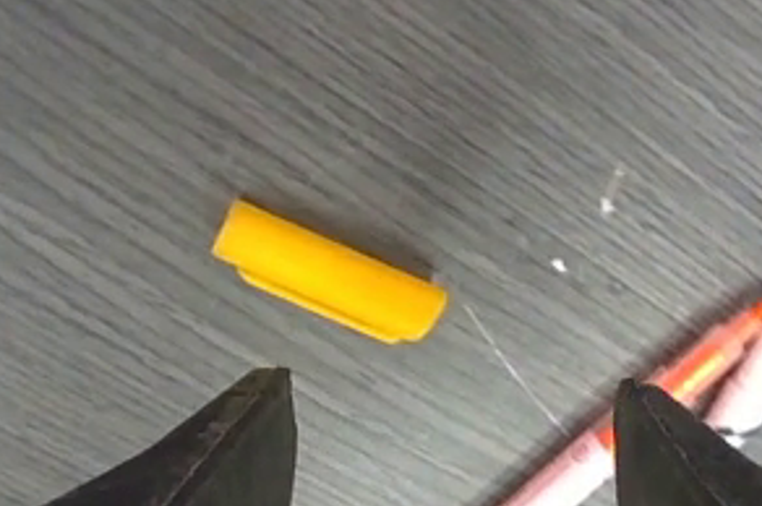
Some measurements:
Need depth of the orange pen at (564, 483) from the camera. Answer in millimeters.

Around 205 mm

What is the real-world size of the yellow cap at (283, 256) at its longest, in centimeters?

Around 4.1 cm

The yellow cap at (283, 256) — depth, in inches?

Around 7.1 in

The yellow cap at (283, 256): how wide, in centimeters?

Around 1.3 cm

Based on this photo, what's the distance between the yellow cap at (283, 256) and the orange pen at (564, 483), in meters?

Around 0.073 m

